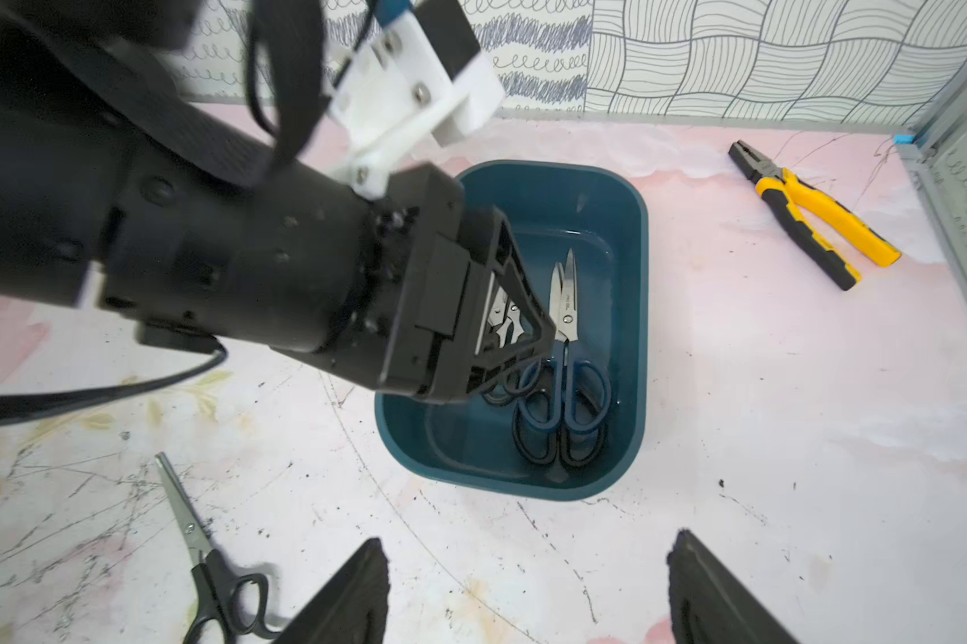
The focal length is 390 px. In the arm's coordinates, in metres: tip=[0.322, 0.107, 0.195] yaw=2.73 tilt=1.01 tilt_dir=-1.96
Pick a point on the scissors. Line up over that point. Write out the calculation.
Scissors: pixel (218, 584)
Going straight down, the gripper lands at: (533, 573)
Error right in the image ~ -0.202 m
Error up in the image ~ -0.008 m
Image right, in the arm's axes = (cos(yaw), sin(yaw)) = (cos(2.73), sin(2.73)) = (-0.916, 0.400)
Image up, in the arm's axes = (-sin(yaw), cos(yaw)) = (-0.400, -0.916)
Move = error right * image right + error up * image up = -0.202 * (-0.916, 0.400) + (-0.008) * (-0.400, -0.916) = (0.188, -0.073) m
Goal = tip + move = (0.322, 0.107) + (0.188, -0.073) = (0.510, 0.034) m
Length of the move = sqrt(0.188**2 + (-0.073)**2) = 0.202 m
Lined up before the move (within 0.02 m)? 0.202 >= 0.02, so no
